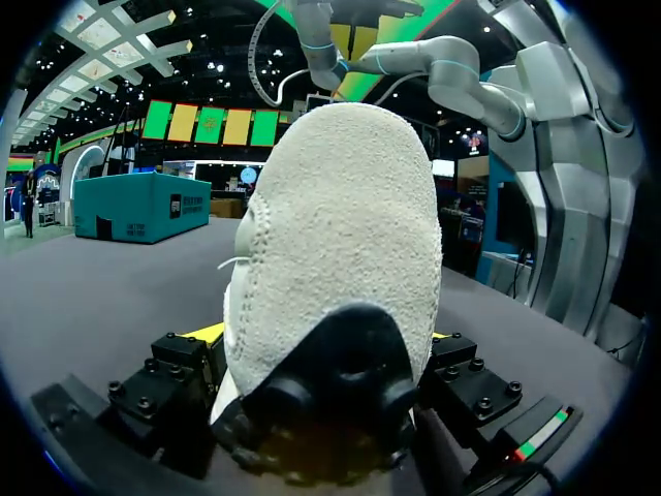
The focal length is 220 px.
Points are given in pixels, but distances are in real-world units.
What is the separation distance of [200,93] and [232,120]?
129.3 cm

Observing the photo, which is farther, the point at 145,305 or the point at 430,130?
the point at 430,130

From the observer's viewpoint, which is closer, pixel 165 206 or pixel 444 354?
pixel 444 354

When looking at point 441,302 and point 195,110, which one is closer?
point 441,302

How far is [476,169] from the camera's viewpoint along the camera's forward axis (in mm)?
3266

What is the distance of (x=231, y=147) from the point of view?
4.404 m

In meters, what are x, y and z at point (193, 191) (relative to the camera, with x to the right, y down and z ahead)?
(-0.356, -0.153, 0.512)

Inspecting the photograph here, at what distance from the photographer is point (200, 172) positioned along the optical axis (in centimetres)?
424.0

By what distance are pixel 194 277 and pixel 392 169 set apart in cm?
24.9

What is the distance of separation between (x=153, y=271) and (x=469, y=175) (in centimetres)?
470.3

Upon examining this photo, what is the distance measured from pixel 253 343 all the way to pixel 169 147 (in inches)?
232.52

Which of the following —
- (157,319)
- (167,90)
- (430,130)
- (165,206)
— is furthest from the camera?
(167,90)

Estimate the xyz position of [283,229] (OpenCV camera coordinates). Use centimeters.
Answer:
(-1.0, -0.4, 5.5)

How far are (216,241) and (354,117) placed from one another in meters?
0.450

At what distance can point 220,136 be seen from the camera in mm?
4285

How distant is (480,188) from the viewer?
3.222m

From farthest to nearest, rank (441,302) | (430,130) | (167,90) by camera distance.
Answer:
(167,90) → (430,130) → (441,302)

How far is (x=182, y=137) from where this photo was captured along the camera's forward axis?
156.91 inches

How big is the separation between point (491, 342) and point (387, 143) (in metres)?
0.194

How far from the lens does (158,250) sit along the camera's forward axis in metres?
0.305

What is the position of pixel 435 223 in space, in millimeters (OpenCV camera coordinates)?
(35, -7, 61)

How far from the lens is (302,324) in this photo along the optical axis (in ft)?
0.166

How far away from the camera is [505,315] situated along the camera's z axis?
19.0 cm
